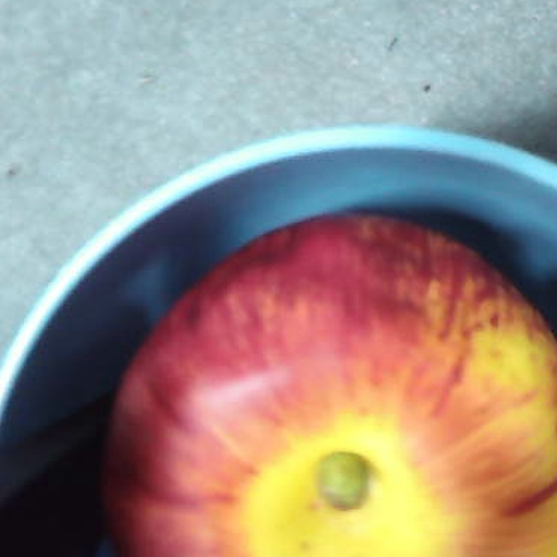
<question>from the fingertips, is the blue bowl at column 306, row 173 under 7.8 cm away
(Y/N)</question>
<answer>Y.</answer>
